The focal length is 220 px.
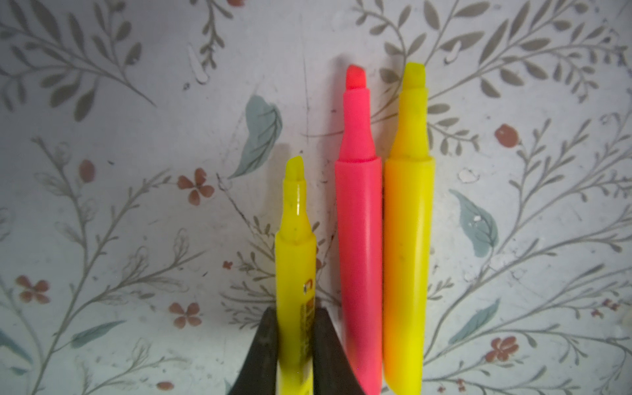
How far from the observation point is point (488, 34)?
0.229ft

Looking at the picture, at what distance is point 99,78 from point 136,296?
0.079m

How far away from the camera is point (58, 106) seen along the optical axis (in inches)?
2.89

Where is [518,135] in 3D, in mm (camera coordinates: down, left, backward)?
(-20, -79, -78)

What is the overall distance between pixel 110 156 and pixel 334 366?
0.097 m

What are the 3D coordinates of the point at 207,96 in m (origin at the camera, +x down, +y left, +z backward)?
(-0.031, 0.030, -0.073)

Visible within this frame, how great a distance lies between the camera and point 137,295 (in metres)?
0.094

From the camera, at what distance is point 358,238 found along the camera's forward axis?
0.249 ft

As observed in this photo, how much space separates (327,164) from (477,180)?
0.057 metres

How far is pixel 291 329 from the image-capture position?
0.079 m

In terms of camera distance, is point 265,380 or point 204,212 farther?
point 204,212

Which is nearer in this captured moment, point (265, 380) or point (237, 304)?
point (265, 380)

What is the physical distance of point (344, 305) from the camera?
87 mm

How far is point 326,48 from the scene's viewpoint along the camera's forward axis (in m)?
0.070

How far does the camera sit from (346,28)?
6.8 cm

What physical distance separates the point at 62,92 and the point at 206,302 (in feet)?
0.284
